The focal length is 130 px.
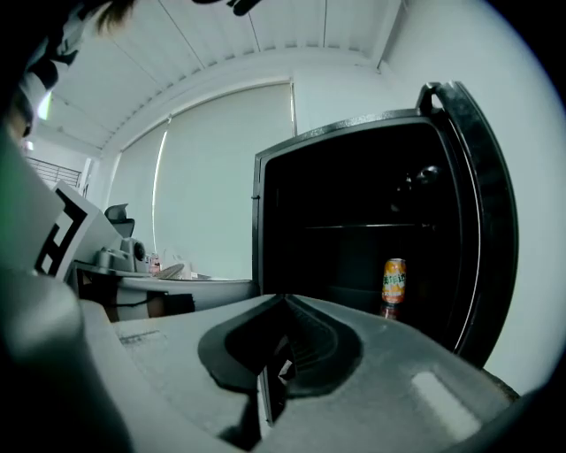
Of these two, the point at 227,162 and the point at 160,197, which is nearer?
the point at 227,162

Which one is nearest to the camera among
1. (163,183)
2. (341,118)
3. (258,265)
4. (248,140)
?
(258,265)

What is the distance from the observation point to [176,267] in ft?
2.30

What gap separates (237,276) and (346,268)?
34.49 inches

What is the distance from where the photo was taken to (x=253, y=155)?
3.391ft

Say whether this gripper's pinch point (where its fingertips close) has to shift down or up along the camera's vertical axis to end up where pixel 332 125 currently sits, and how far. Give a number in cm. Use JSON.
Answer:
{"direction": "up", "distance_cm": 22.7}

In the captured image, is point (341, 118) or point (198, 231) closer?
point (341, 118)

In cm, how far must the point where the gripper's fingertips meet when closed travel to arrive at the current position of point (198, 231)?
126.1

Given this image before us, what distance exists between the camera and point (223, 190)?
3.494 ft

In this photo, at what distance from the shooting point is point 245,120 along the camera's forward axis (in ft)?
3.47

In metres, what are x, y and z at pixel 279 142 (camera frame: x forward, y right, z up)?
(1.008, -0.040, 0.725)

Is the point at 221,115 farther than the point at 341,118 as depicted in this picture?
Yes

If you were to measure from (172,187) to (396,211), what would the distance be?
179.5 centimetres

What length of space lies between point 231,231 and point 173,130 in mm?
1677

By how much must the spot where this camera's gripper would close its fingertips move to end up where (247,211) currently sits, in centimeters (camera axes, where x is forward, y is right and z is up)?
(92.0, -28.1, 18.2)

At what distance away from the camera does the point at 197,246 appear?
110.4 cm

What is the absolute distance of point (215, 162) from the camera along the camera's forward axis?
3.561ft

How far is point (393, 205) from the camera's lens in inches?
11.40

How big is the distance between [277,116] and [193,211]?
3.891 ft

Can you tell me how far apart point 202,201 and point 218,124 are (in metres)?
0.83

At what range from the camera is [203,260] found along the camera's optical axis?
3.575 feet

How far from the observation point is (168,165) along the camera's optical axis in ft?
3.94

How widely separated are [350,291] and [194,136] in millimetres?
1888

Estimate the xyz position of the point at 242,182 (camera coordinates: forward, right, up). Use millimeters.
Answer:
(1039, -337, 375)

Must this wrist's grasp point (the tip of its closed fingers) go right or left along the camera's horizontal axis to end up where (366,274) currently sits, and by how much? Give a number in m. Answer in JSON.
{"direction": "right", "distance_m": 0.288}

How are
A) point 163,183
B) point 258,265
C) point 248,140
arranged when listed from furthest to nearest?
point 163,183 > point 248,140 > point 258,265

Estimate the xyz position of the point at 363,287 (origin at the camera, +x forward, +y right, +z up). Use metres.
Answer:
(0.399, 0.273, -0.206)
